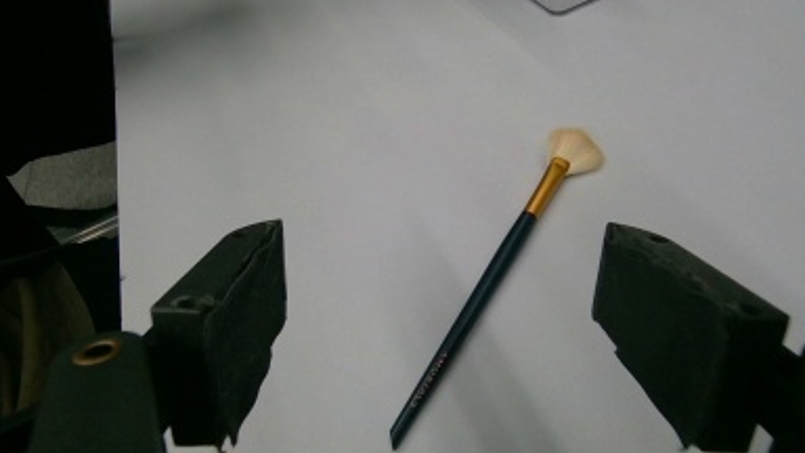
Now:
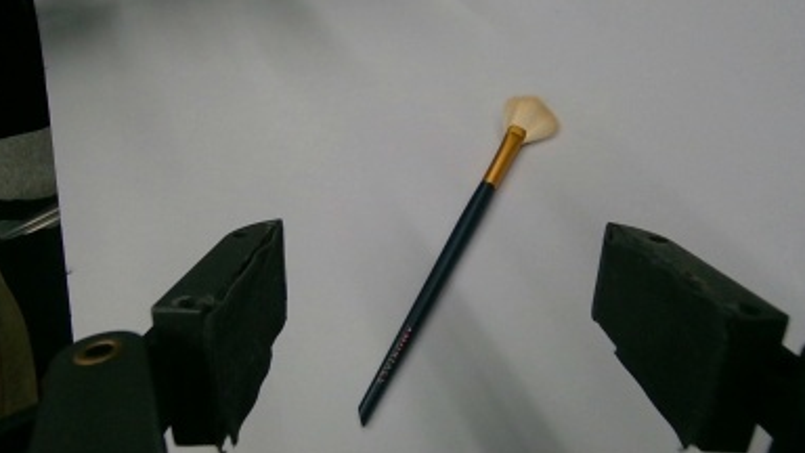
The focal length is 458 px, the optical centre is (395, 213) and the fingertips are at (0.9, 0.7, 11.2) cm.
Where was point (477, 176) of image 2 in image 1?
[520, 206]
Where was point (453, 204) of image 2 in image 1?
[493, 233]
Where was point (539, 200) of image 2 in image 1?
[581, 232]
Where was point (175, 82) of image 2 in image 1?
[232, 103]
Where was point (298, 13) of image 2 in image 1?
[353, 42]
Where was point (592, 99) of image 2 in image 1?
[638, 133]
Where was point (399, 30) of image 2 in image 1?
[447, 62]
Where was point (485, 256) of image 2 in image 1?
[524, 286]
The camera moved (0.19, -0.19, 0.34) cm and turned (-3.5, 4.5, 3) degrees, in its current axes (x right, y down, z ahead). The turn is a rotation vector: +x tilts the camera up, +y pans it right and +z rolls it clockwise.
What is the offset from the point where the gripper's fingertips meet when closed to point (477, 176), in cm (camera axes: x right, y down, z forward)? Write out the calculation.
In image 1: (520, 206)
Lens distortion: small
Corrected for the turn = (520, 206) rotated by (3.5, -4.5, -3) degrees = (481, 173)
Disparity in x = 481 - 477 = 4 px, too small to triangulate
Depth ≈ 20.8 cm
Right of the camera = (x - centre x) · depth / focal length = (477 - 395) · 20.8 / 458 = 3.7 cm
Down from the camera = (y - centre y) · depth / focal length = (176 - 213) · 20.8 / 458 = -1.7 cm
Offset = (right, down, depth) - fingertips = (3.7, -1.7, 20.8) - (0.9, 0.7, 11.2) = (2.8, -2.4, 9.6) cm
Between the fingers? no
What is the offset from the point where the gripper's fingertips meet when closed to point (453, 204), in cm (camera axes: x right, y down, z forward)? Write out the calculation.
In image 1: (493, 233)
Lens distortion: small
Corrected for the turn = (493, 233) rotated by (3.5, -4.5, -3) degrees = (456, 201)
Disparity in x = 456 - 453 = 3 px, too small to triangulate
Depth ≈ 20.2 cm
Right of the camera = (x - centre x) · depth / focal length = (453 - 395) · 20.2 / 458 = 2.6 cm
Down from the camera = (y - centre y) · depth / focal length = (204 - 213) · 20.2 / 458 = -0.4 cm
Offset = (right, down, depth) - fingertips = (2.6, -0.4, 20.2) - (0.9, 0.7, 11.2) = (1.7, -1.1, 9.0) cm
Between the fingers? no
